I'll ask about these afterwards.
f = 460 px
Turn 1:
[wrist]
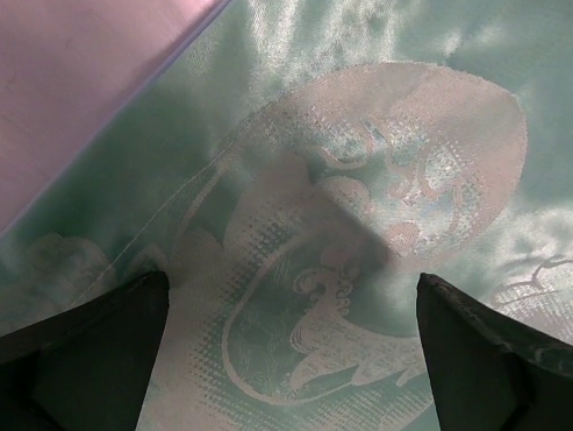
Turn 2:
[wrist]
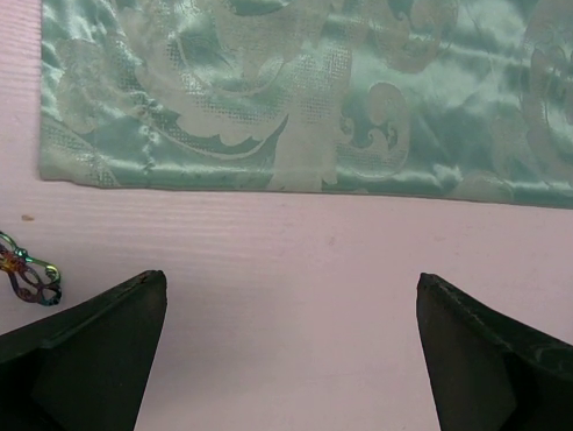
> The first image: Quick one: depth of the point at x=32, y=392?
Looks like 79 millimeters.
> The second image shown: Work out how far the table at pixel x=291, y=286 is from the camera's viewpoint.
Roughly 337 millimeters.
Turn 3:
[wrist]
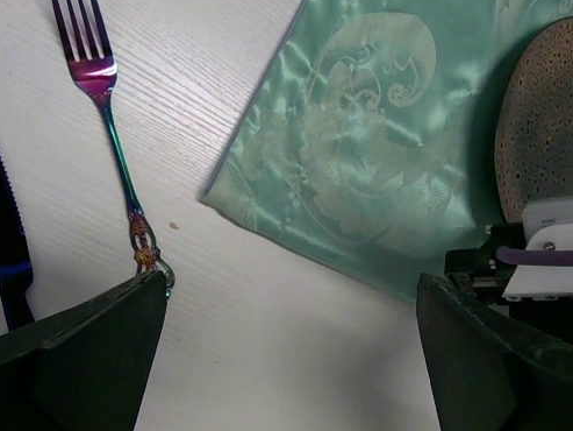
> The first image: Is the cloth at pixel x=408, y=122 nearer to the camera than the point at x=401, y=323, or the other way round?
The cloth at pixel x=408, y=122 sits closer.
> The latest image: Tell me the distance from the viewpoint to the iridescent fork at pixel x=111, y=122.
Approximately 286 millimeters.
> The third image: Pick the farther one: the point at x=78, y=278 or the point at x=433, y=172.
The point at x=433, y=172 is further.
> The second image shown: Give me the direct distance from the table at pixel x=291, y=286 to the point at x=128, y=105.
The distance is about 164 millimeters.
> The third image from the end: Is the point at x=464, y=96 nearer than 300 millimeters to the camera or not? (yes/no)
Yes
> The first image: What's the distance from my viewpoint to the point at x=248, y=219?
Maybe 146 millimeters.
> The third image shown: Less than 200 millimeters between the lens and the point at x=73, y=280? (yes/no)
No
